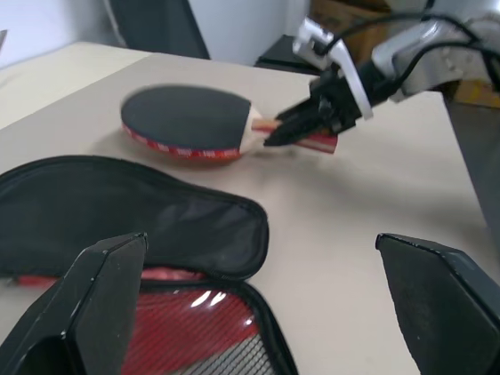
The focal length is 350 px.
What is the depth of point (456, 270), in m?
0.07
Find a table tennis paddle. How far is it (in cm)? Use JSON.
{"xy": [186, 135], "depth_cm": 39.4}
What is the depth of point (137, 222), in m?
0.31
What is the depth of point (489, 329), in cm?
6.0
